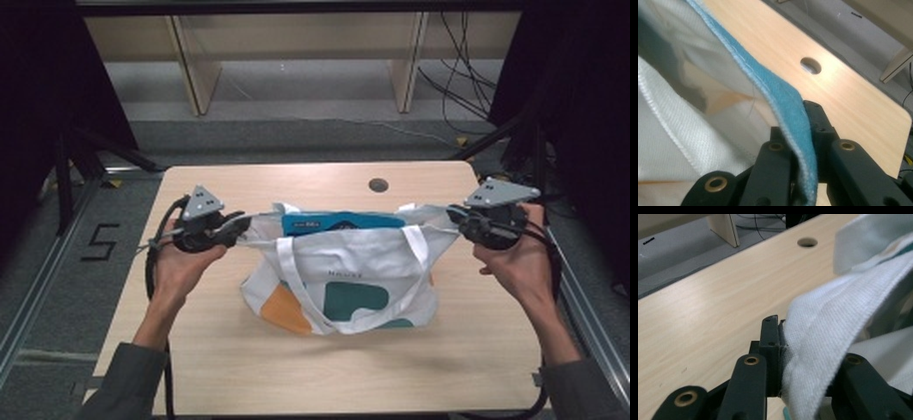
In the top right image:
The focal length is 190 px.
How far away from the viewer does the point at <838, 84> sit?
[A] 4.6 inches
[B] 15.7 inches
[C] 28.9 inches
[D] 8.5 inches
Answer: [B]
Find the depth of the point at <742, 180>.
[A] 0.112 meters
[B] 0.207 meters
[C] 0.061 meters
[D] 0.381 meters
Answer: [C]
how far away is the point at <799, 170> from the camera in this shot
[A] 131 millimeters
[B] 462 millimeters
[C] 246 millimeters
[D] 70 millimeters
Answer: [D]
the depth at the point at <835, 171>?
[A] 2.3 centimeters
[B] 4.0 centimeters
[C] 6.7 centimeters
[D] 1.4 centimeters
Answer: [C]
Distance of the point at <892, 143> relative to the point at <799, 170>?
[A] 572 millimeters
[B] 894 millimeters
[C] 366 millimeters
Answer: [C]
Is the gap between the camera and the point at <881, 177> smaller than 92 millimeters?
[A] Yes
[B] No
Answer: [A]
